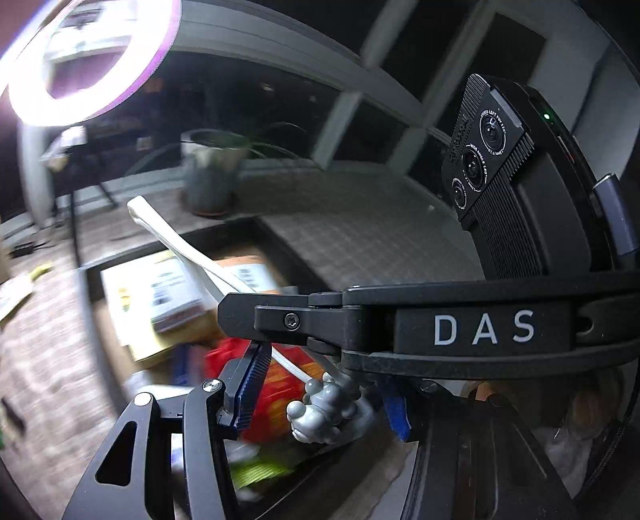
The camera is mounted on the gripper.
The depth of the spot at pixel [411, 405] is 7 cm.
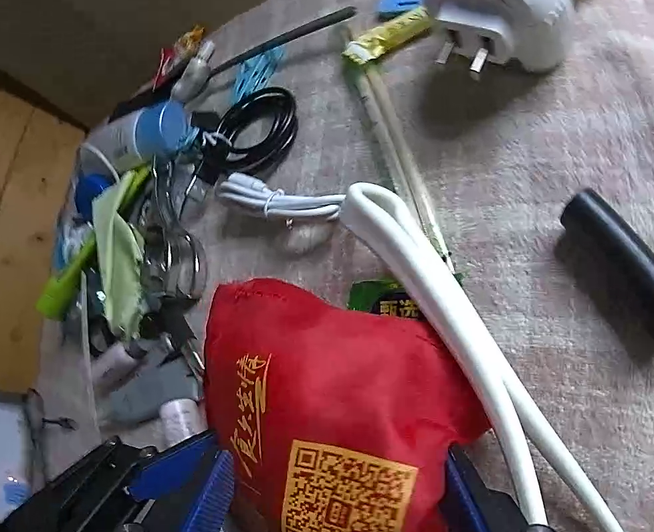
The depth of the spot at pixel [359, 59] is 22 cm.
